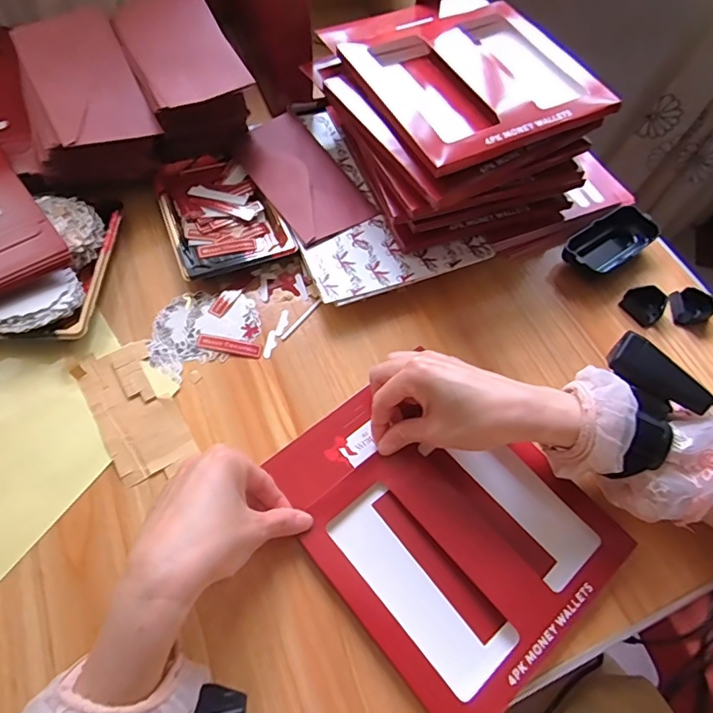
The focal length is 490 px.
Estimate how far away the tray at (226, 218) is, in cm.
51.6
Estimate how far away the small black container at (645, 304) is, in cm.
49.9
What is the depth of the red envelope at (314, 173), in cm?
52.3
